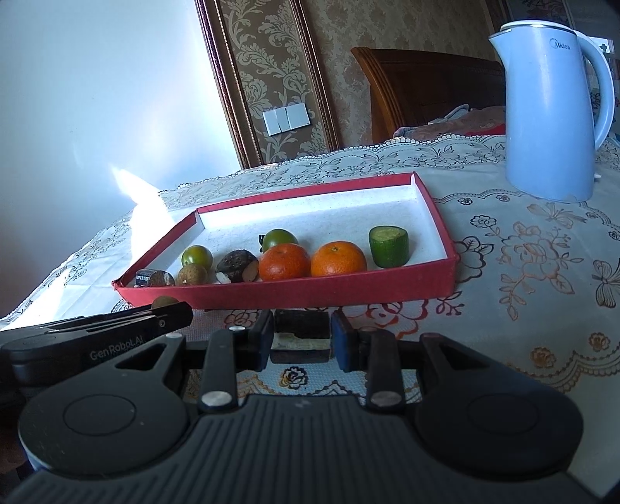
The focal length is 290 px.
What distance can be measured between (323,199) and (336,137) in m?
0.84

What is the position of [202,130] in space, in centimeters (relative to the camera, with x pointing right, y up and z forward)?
(-33.3, 39.0, 88.3)

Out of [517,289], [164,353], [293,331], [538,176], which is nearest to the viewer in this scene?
[164,353]

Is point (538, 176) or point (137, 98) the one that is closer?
point (538, 176)

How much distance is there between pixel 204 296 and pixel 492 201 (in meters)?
0.32

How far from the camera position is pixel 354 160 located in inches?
21.99

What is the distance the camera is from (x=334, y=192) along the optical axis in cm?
35.3

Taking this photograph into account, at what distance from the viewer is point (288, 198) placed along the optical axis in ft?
1.22

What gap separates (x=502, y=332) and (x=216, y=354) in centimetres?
16.6

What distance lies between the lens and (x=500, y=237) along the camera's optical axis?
223mm

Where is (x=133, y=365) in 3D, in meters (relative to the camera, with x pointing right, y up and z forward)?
(-0.048, -0.034, 0.067)

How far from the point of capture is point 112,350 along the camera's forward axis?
0.10 m

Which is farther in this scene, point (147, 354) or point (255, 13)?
point (255, 13)

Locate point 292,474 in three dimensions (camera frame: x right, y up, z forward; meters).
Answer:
(-0.001, -0.038, 0.036)

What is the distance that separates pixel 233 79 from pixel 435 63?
3.747ft

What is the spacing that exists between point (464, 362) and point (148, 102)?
1029 millimetres

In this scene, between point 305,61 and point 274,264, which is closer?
point 274,264

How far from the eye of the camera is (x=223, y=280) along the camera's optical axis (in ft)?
0.83

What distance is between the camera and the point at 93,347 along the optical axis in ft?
0.30

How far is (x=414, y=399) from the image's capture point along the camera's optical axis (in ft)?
0.38

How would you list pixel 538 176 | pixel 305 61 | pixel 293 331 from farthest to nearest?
1. pixel 305 61
2. pixel 538 176
3. pixel 293 331

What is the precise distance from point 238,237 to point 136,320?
24.2 centimetres

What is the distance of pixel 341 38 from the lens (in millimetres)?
1010
